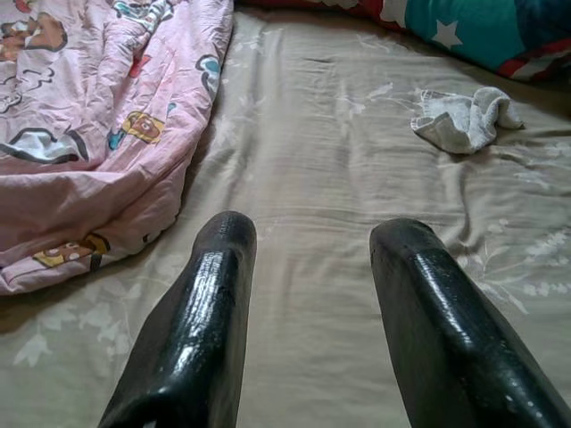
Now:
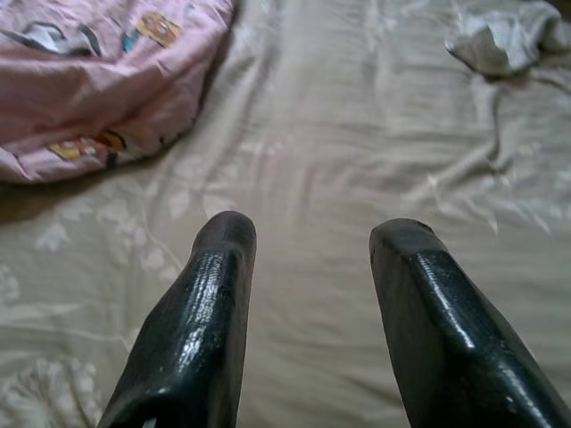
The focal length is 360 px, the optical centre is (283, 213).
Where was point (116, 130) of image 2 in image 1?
[101, 233]
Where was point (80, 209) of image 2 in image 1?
[63, 317]
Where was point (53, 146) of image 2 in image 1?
[38, 254]
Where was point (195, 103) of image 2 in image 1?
[178, 200]
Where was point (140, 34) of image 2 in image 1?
[125, 133]
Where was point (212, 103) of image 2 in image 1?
[194, 198]
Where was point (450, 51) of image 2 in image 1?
[415, 132]
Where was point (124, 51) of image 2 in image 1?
[110, 149]
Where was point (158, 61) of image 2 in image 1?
[141, 166]
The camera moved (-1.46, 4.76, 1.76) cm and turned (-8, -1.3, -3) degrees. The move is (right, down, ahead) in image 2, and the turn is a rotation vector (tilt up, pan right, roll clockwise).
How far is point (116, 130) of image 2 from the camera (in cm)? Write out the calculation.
Match in image 1: (101, 233)
Lens distortion: small
Corrected for the turn = (101, 233) rotated by (8, 1.3, 3) degrees = (111, 173)
Parallax in y = 173 - 130 = 43 px
Pixels from centre = 173 - 213 = -40 px
Depth = (focal length * move down - pixels from centre * move ahead) / parallax = (360 * 4.76 - (-40) * 1.76) / 43 = (1713.6 - (-70.4)) / 43 = 1784 / 43 = 41.5 cm
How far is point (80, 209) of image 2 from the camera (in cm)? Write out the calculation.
Match in image 1: (63, 317)
Lens distortion: small
Corrected for the turn = (63, 317) rotated by (8, 1.3, 3) degrees = (76, 253)
Parallax in y = 253 - 209 = 44 px
Pixels from centre = 253 - 213 = 40 px
Depth = (focal length * move down - pixels from centre * move ahead) / parallax = (360 * 4.76 - 40 * 1.76) / 44 = (1713.6 - 70.4) / 44 = 1643.2 / 44 = 37.3 cm
